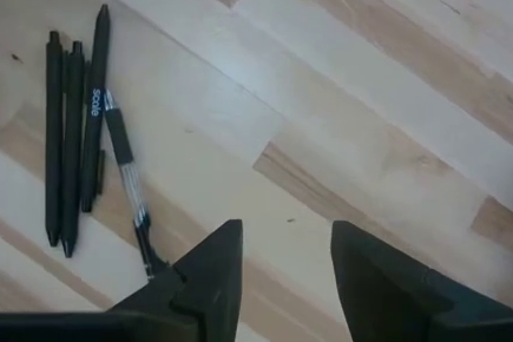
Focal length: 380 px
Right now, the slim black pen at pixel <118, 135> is 18.4 centimeters from the gripper tips.
